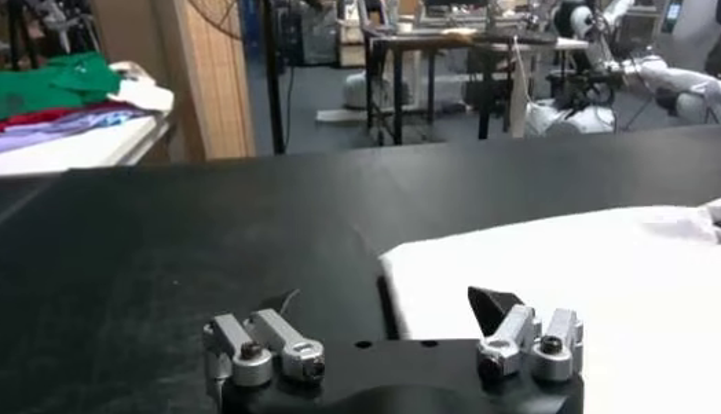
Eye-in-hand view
Q: I need to know which is nearer the camera, point (586,131) or point (691,28).
A: Point (691,28)
Q: Estimate how far from the lens point (555,28) is.
A: 9.0 ft
Q: Find the depth of point (690,36).
A: 5.4 ft
